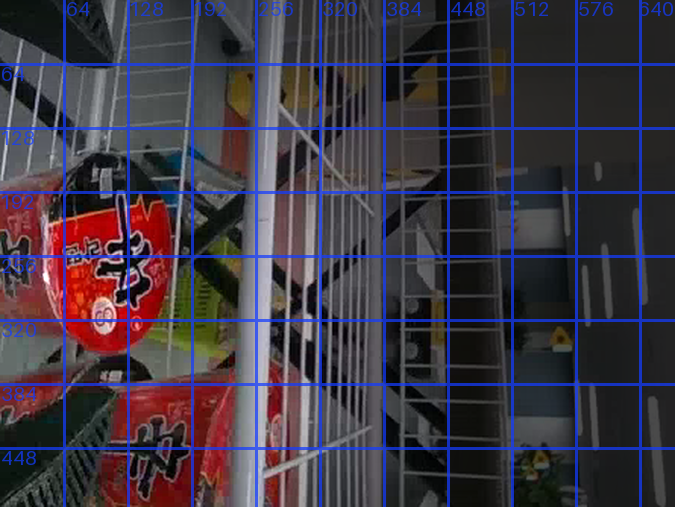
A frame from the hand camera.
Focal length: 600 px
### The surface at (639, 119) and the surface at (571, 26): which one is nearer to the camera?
surface at (571, 26)

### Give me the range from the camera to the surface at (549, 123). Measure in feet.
6.0

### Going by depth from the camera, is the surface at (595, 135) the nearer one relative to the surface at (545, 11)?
Nope

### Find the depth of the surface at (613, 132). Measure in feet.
6.1

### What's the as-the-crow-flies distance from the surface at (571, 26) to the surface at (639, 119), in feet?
1.4

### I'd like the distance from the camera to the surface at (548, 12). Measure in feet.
5.0

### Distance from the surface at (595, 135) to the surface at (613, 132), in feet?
0.2

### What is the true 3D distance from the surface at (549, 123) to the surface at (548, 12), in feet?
1.3

